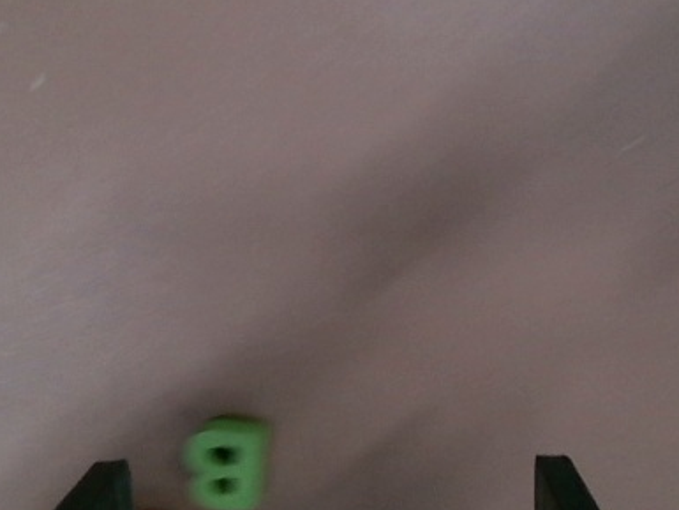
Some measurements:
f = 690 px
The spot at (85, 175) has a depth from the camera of 9.0 in.
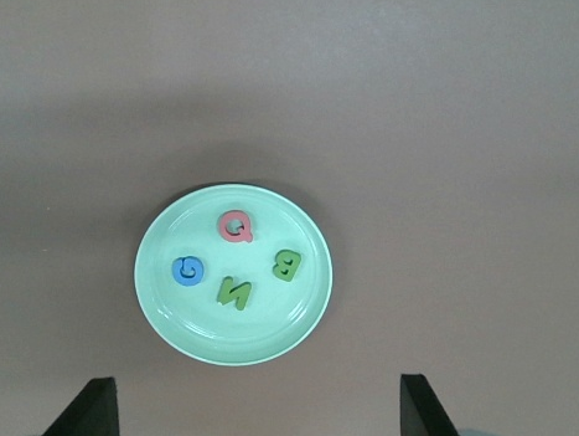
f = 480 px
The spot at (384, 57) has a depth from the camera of 17.9 in.
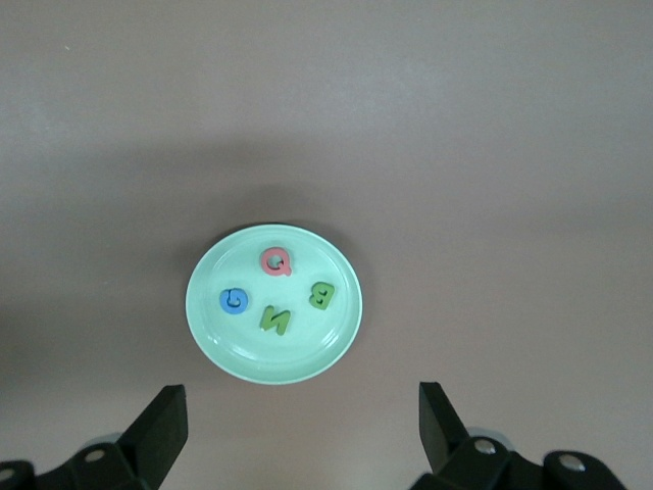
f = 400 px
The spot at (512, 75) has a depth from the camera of 16.2 in.
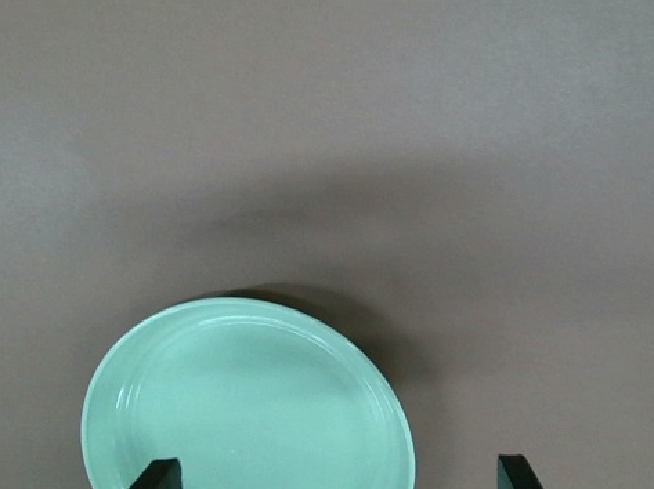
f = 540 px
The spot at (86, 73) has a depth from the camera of 12.1 in.
